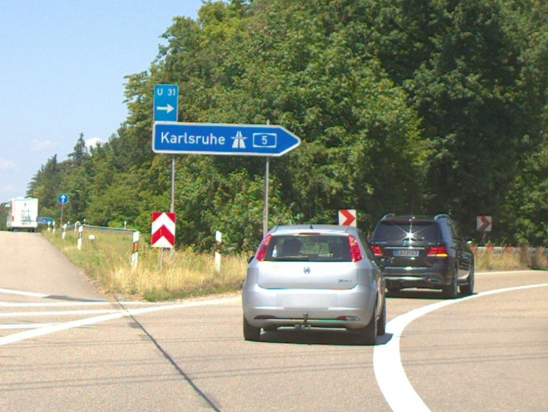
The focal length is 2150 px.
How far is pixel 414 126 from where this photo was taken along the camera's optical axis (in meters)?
67.4

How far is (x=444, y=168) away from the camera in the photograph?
7192cm

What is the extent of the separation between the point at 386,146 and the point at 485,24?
7902 mm

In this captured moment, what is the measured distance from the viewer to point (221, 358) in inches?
905

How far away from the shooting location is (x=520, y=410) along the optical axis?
1793cm

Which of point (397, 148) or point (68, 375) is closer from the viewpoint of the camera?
point (68, 375)

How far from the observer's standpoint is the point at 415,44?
74837 millimetres

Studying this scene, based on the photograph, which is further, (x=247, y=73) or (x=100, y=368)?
(x=247, y=73)

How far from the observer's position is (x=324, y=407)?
17.5 metres

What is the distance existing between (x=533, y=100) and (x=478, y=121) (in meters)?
2.65

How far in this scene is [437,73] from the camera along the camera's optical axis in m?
73.2

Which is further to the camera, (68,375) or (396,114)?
(396,114)

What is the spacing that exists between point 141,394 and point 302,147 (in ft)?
132

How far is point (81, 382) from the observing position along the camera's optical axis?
19262mm

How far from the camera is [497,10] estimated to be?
238ft

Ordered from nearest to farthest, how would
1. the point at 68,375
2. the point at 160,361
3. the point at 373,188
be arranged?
1. the point at 68,375
2. the point at 160,361
3. the point at 373,188

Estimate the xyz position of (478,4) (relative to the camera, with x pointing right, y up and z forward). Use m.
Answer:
(6.90, 6.74, 73.09)

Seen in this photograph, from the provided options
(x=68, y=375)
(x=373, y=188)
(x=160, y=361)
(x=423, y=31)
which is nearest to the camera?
(x=68, y=375)

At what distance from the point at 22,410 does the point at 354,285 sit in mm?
9608

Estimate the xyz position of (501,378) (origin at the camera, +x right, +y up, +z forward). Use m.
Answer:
(2.22, -1.67, 21.08)

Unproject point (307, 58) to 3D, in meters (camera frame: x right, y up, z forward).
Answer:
(1.02, 4.55, 67.01)

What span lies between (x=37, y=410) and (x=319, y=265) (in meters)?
9.53

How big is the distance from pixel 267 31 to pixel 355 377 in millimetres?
55254
